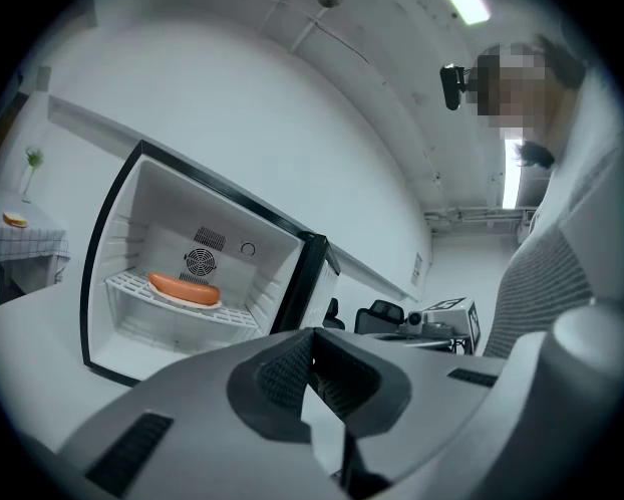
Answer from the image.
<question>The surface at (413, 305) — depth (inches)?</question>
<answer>Approximately 90.7 inches.</answer>
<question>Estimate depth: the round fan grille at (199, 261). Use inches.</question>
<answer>Approximately 15.2 inches.</answer>
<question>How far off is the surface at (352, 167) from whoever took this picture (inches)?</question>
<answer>Approximately 49.4 inches.</answer>
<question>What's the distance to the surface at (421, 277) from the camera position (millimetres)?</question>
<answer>Approximately 2331 millimetres.</answer>
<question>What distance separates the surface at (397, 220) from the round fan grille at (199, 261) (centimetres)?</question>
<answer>Approximately 195.9 centimetres.</answer>
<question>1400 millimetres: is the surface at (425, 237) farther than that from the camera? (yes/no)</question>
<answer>Yes.</answer>
